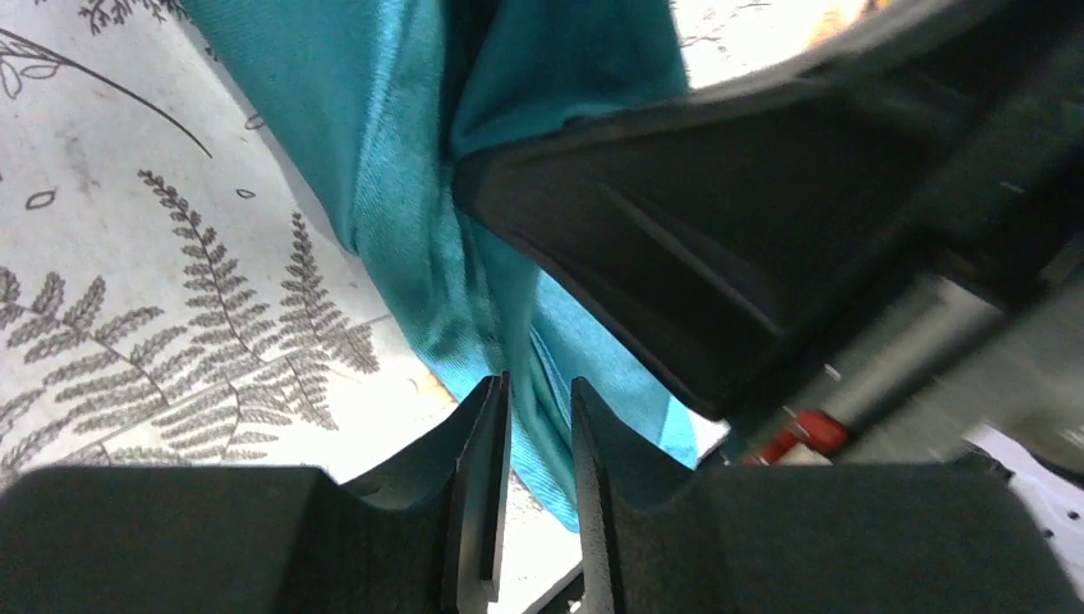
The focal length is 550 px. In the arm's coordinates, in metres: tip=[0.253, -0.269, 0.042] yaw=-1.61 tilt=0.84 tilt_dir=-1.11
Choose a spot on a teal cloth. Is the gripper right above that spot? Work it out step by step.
Teal cloth: pixel (359, 79)
Going straight down, the gripper lands at: (483, 348)
Offset right in the image ≈ -0.029 m
Offset up in the image ≈ 0.076 m
Image right, in the arm's axes = (cos(yaw), sin(yaw)) = (cos(-1.61), sin(-1.61)) = (-0.039, -0.999)
Image up, in the arm's axes = (-sin(yaw), cos(yaw)) = (0.999, -0.039)
Move = offset right × image right + offset up × image up = -0.029 × (-0.039, -0.999) + 0.076 × (0.999, -0.039) = (0.077, 0.026) m
New position = tip + move = (0.253, -0.269) + (0.077, 0.026) = (0.330, -0.243) m
Length of the move = √(0.077² + 0.026²) = 0.081 m
Lined up (within 0.02 m)? 0.081 ≥ 0.02, so no
